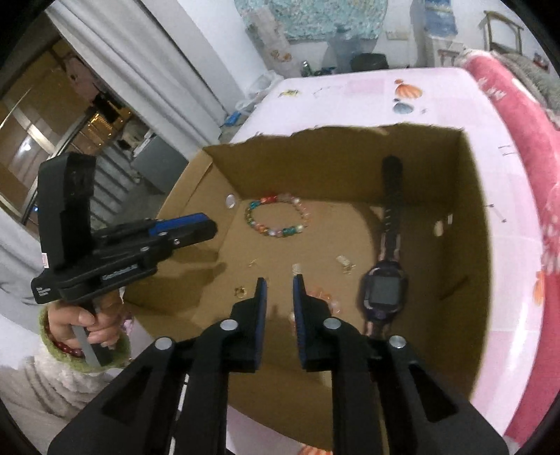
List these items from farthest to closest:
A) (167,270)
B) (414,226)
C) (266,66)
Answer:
1. (266,66)
2. (167,270)
3. (414,226)

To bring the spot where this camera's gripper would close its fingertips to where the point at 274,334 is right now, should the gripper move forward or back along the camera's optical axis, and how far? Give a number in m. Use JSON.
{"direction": "forward", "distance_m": 0.084}

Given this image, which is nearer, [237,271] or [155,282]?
[155,282]

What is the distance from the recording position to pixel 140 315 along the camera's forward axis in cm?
17.7

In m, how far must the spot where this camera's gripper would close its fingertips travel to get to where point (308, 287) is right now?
0.10

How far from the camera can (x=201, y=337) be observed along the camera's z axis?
2.68 inches

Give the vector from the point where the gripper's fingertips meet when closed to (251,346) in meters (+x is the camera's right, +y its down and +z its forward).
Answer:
(-0.010, 0.004, -0.061)

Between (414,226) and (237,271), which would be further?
(237,271)

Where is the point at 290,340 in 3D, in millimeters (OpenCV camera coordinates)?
(14, 113, 203)

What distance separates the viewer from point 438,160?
0.14m

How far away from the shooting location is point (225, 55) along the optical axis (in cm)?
116.4

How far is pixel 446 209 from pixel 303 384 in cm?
22.5

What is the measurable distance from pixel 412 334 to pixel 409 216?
12.7 cm

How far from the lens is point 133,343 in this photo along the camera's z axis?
29.5 cm

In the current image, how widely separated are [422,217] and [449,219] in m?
0.03

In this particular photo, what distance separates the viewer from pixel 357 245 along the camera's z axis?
0.728ft

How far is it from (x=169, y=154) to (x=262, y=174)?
131.8 centimetres

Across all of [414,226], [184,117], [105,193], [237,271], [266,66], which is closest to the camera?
[414,226]

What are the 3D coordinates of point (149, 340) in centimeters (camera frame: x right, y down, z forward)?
(-21.4, 18.4, 28.1)

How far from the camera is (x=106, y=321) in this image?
133 mm

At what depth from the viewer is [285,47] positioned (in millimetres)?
1258

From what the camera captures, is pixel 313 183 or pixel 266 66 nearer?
pixel 313 183

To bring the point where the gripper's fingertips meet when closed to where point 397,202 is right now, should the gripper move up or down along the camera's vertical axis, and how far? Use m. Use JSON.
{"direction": "up", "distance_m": 0.064}

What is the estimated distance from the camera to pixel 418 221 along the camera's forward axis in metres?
0.20

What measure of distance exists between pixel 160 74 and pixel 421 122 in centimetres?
147.4

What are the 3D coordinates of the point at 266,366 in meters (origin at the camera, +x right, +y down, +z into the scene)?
(-0.011, 0.136, 0.185)

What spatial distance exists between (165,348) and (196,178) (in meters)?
0.23
